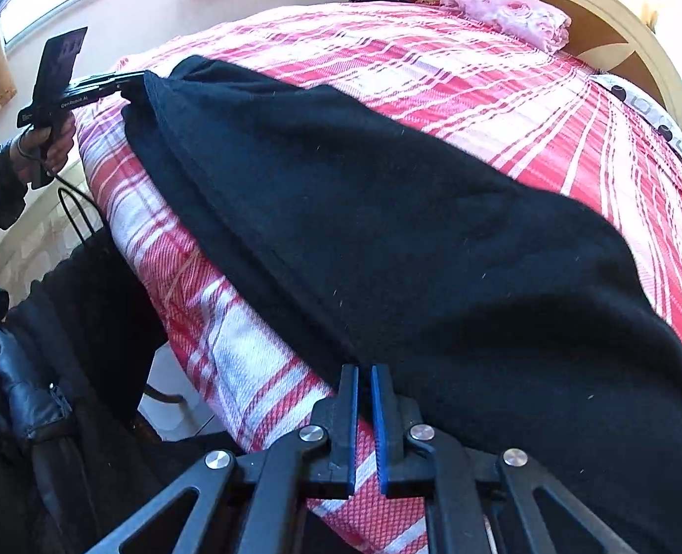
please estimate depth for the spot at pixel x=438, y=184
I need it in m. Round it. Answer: 0.17 meters.
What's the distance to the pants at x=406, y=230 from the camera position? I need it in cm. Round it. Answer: 16 centimeters, roughly.
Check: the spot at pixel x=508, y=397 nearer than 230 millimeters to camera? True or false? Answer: True.
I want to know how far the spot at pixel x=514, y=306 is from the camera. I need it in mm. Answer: Roughly 121 millimeters from the viewpoint.
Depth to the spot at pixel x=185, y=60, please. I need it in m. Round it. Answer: Somewhere near 0.29 meters.
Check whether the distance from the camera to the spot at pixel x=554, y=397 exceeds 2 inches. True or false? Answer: True.
